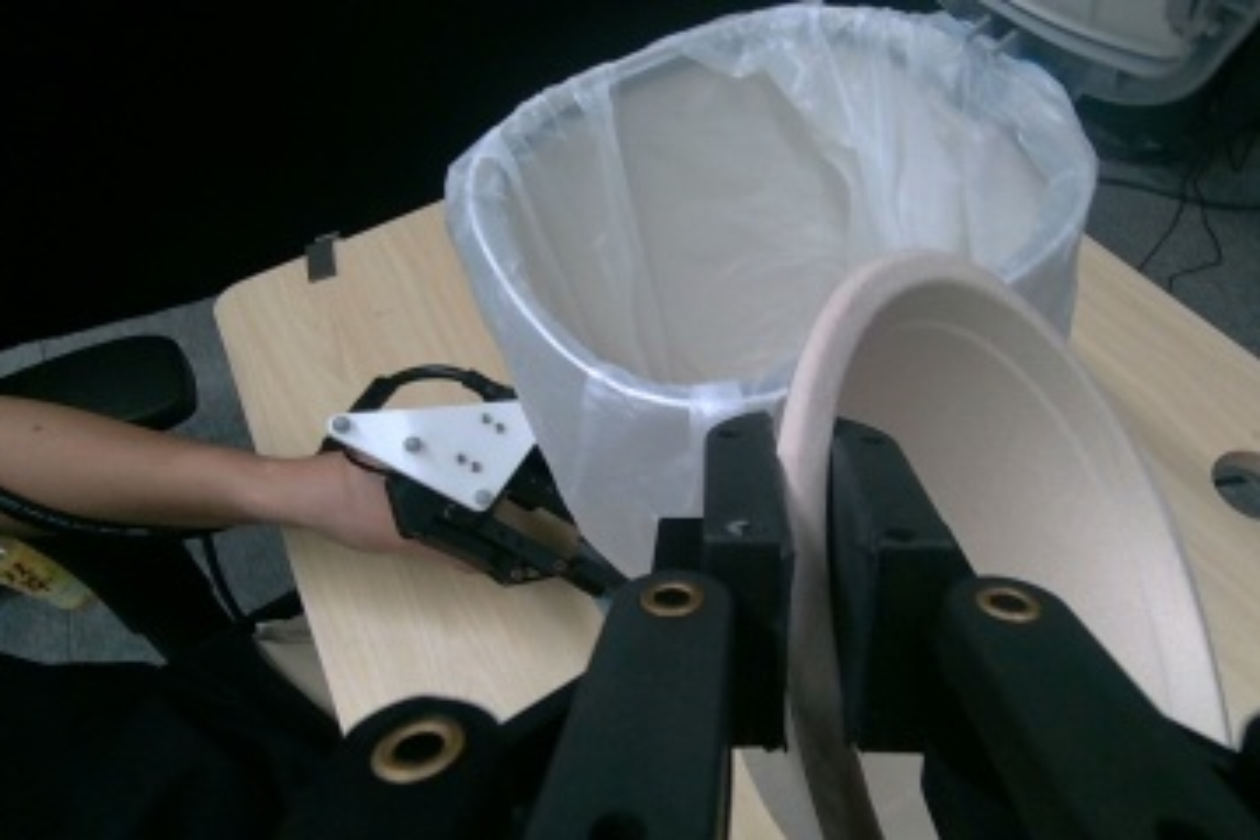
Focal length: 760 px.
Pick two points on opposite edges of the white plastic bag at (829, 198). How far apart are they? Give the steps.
True size ≈ 21.9 cm
Opposite edges: (508, 366), (1054, 81)
Apparent size = √((1054 − 508)² + (366 − 81)²) = 616 px
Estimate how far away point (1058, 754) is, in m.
0.052
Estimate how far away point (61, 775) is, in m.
0.387
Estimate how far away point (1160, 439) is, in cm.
47.6
